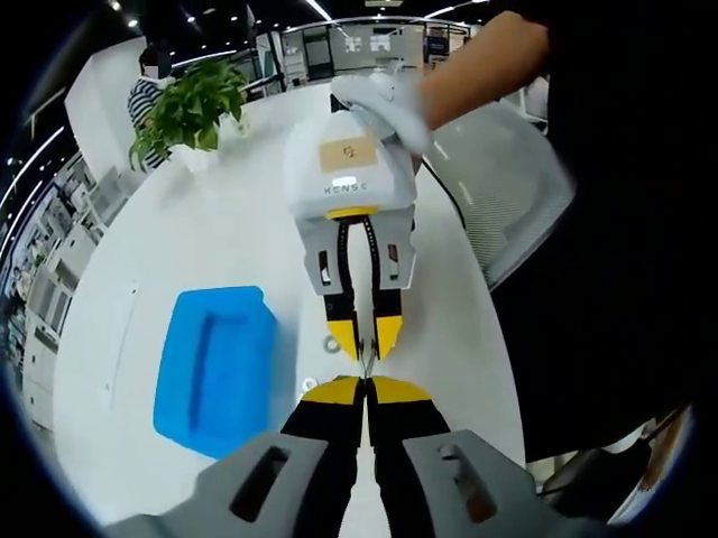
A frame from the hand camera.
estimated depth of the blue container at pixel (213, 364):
21.6 cm.
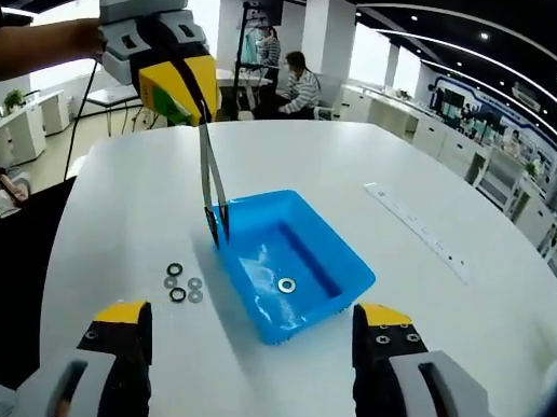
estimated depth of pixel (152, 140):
50.9 cm.
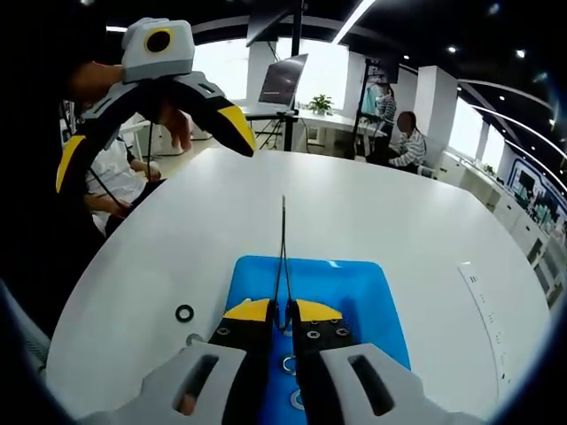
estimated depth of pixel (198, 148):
306.3 cm.
